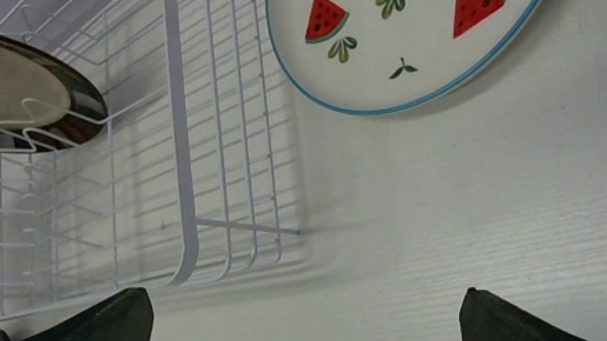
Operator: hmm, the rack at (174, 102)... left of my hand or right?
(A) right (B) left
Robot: (B) left
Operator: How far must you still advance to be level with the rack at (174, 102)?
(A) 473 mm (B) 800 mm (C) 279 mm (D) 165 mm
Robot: (D) 165 mm
